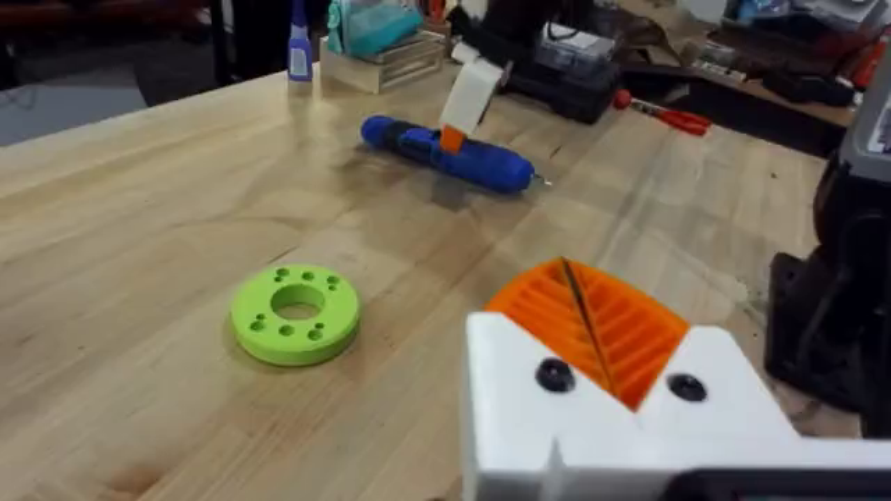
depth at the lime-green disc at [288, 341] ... 0.334 m
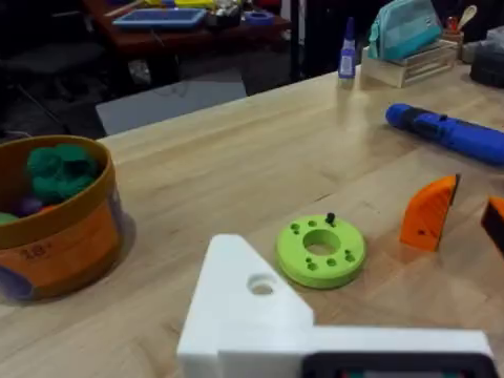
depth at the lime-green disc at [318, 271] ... 0.354 m
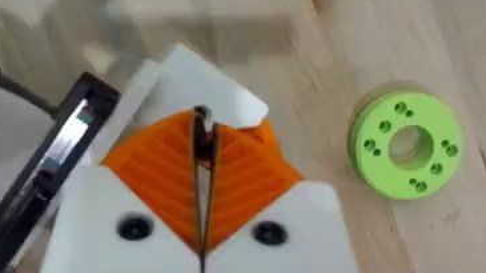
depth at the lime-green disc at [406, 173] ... 0.395 m
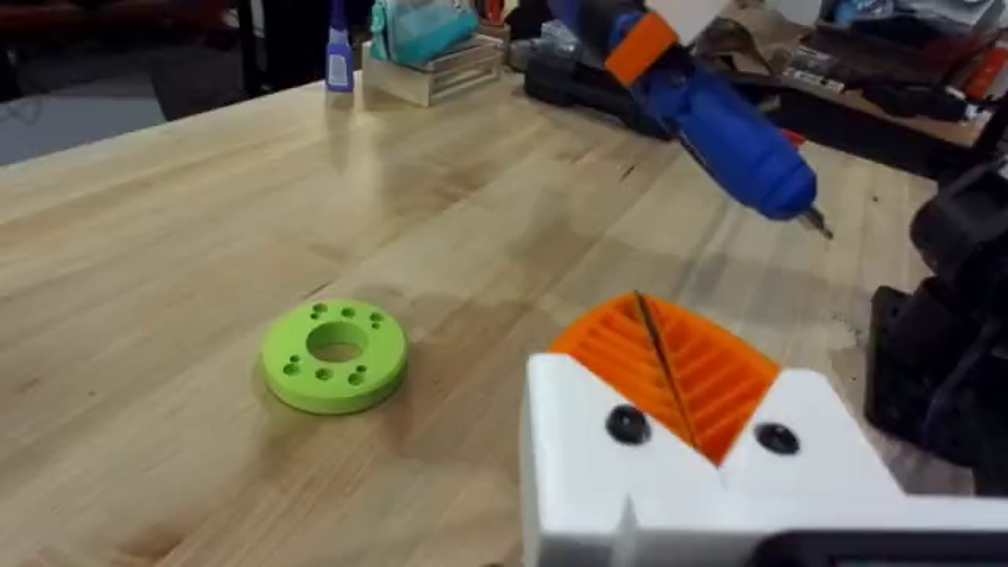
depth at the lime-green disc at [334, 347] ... 0.383 m
